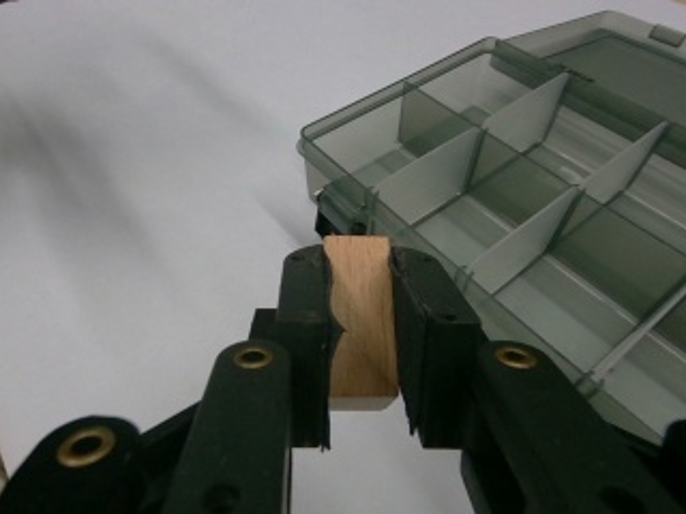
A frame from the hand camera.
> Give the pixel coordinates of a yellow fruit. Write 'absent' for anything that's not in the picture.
absent
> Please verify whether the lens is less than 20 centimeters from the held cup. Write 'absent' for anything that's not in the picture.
absent
